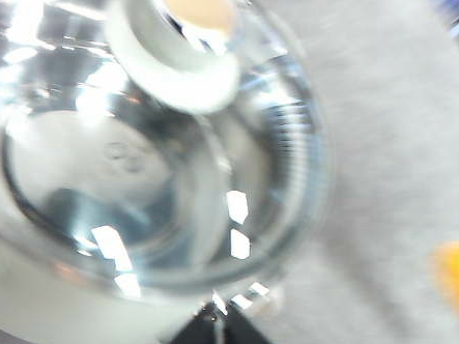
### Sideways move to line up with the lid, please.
left by 7.3 cm

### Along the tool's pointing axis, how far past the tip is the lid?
27.1 cm

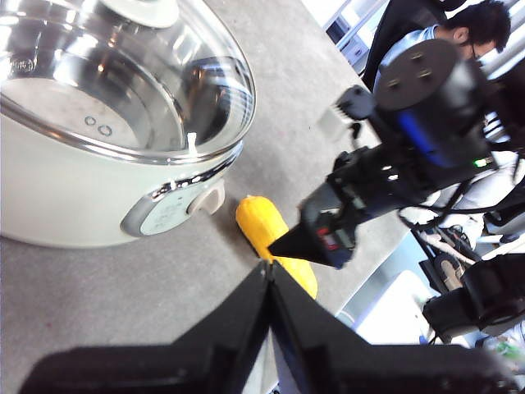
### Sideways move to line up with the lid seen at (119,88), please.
left by 15.1 cm

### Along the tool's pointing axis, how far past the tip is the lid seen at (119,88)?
28.0 cm

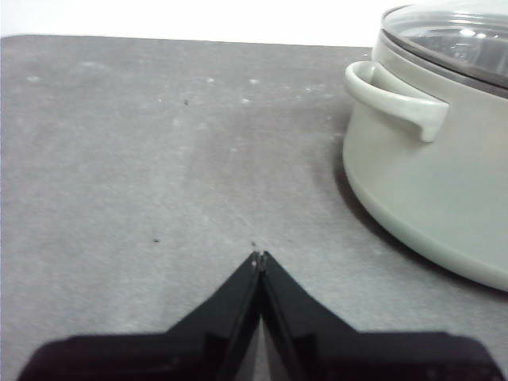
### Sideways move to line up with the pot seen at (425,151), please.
right by 10.1 cm

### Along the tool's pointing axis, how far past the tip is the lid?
24.7 cm

